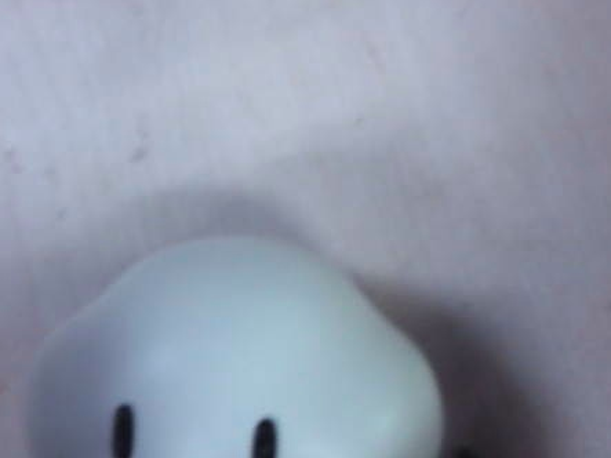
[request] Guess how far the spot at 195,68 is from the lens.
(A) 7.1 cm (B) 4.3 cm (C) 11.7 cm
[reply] (C)
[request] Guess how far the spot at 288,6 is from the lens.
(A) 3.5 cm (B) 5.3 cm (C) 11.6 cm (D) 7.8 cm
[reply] (C)
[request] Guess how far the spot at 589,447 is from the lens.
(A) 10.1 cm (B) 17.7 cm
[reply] (A)
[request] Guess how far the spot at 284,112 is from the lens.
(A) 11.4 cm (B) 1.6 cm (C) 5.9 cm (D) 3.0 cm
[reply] (A)
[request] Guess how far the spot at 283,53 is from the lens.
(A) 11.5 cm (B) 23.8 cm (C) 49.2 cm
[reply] (A)
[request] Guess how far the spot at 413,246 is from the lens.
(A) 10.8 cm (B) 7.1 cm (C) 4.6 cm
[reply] (A)
